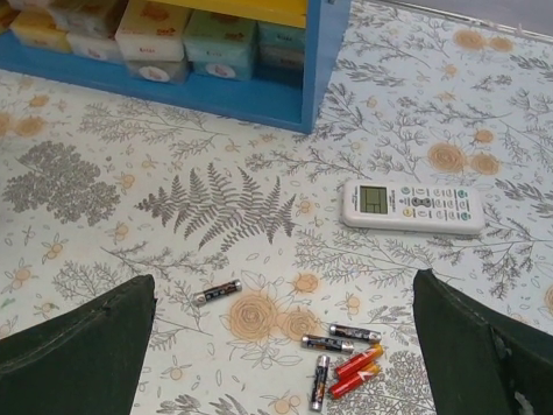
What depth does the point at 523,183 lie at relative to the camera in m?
0.463

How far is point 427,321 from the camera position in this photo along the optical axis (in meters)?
0.131

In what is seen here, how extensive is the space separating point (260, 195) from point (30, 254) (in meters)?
0.221

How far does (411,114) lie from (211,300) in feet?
0.992

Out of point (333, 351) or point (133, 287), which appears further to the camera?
point (333, 351)

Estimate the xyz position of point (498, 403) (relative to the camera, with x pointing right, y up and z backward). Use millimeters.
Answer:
(44, -39, -87)

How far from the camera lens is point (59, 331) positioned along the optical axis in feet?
0.311

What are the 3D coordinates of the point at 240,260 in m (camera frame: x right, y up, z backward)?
(-0.033, -0.049, -0.419)

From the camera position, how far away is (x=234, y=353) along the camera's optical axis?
37.4 cm

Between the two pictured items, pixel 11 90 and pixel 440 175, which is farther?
pixel 11 90

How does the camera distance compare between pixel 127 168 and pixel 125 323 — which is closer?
pixel 125 323

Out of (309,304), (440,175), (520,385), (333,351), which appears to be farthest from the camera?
(440,175)

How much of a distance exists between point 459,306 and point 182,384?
0.990 feet

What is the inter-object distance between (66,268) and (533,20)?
0.634 metres

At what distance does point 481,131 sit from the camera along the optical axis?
501 mm

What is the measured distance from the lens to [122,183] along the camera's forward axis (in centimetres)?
46.7

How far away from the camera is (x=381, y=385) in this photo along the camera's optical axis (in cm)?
35.8

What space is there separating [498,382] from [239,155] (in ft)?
1.366

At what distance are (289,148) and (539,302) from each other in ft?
0.921

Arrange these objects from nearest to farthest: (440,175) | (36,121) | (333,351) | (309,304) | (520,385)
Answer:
(520,385) → (333,351) → (309,304) → (440,175) → (36,121)

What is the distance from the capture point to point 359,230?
1.427ft

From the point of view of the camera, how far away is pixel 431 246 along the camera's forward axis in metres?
0.425

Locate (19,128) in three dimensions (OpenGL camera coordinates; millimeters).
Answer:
(-282, 86, -509)
